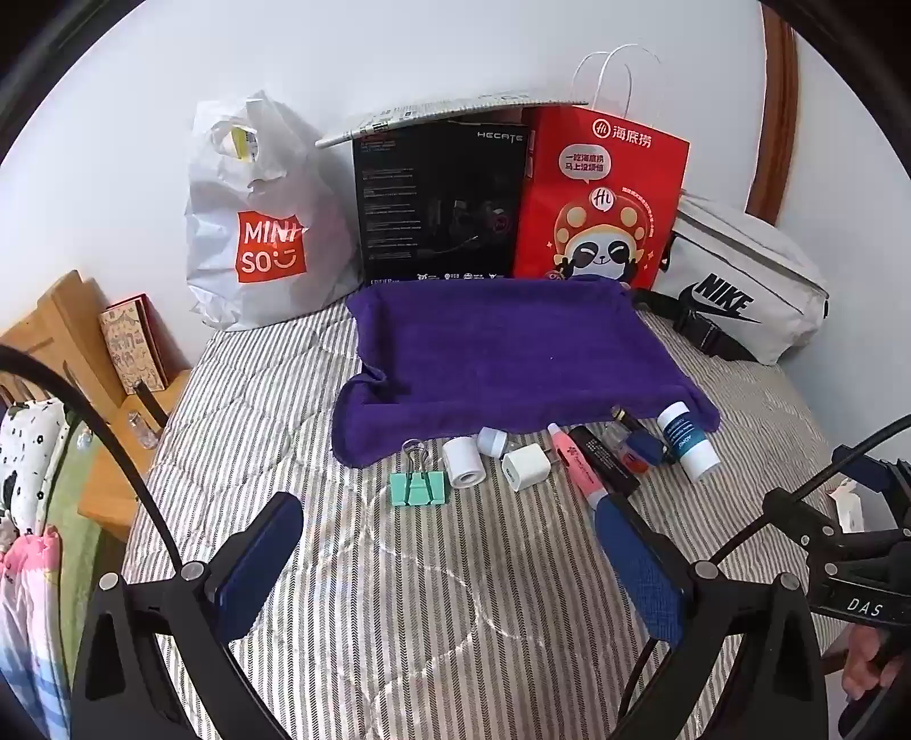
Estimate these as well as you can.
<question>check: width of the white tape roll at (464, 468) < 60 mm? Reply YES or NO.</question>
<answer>YES</answer>
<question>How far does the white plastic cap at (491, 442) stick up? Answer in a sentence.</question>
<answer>The white plastic cap at (491, 442) rises 22 mm from the bed.</answer>
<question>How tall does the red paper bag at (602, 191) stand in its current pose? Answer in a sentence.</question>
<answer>As it sits, the red paper bag at (602, 191) is 260 mm tall.</answer>
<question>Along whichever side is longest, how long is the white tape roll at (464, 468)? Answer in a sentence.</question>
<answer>The estimated length of the white tape roll at (464, 468) is 41 mm.</answer>
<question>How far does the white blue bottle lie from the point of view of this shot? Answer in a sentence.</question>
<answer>The distance from the camera to the white blue bottle is 266 mm.</answer>
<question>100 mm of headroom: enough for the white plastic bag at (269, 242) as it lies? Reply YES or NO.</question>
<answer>NO</answer>
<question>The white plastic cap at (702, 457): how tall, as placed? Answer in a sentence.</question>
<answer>The white plastic cap at (702, 457) rises 34 mm from the bed.</answer>
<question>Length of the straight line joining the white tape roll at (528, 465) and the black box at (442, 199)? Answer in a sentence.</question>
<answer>The segment joining the white tape roll at (528, 465) and the black box at (442, 199) has a length of 328 mm.</answer>
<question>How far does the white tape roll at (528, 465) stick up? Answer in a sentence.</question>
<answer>The white tape roll at (528, 465) rises 24 mm from the bed.</answer>
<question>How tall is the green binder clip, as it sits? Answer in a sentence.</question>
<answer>As it sits, the green binder clip is 17 mm tall.</answer>
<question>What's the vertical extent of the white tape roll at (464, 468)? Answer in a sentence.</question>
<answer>The white tape roll at (464, 468) rises 25 mm from the bed.</answer>
